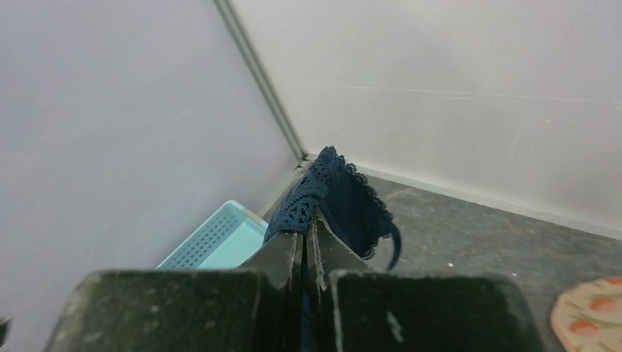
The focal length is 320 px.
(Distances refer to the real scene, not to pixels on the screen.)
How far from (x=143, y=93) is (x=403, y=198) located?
23.25 inches

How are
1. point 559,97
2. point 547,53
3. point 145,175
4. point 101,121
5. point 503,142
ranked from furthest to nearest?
point 145,175 > point 101,121 > point 503,142 > point 559,97 > point 547,53

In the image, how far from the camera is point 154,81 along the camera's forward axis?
640 mm

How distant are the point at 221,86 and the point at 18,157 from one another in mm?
401

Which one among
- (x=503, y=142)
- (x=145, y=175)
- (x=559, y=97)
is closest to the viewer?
(x=559, y=97)

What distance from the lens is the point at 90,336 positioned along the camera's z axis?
30 mm

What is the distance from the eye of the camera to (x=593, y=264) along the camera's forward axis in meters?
0.492

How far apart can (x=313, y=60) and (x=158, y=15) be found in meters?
0.318

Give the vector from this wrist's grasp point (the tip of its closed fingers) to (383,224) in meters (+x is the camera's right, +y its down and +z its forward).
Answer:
(0.042, 0.009, 0.022)

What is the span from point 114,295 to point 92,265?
0.756 meters

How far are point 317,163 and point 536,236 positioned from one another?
57.7cm

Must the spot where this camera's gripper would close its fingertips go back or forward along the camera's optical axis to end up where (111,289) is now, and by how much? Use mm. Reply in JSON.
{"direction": "back", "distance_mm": 116}

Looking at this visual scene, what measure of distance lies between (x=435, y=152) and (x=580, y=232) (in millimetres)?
273

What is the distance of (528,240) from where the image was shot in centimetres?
55.1

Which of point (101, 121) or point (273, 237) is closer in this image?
point (273, 237)

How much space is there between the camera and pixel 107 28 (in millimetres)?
561

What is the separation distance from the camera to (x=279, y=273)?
7.4 centimetres

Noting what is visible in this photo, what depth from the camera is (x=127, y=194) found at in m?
0.655

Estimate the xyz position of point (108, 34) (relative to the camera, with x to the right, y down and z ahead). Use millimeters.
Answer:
(-361, -257, 564)

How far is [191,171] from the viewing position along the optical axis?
0.750m

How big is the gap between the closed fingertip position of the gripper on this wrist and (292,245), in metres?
0.054

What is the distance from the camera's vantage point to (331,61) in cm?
64.6

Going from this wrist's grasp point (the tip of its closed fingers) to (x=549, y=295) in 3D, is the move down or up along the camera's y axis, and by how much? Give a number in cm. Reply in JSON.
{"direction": "down", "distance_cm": 16.6}

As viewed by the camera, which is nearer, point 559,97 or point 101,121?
point 559,97

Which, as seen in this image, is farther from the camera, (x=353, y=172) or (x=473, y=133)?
(x=473, y=133)

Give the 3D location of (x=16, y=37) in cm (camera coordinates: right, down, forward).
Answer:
(-44.7, -21.4, 48.2)

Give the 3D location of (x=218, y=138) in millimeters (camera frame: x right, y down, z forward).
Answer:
(-224, -94, 779)
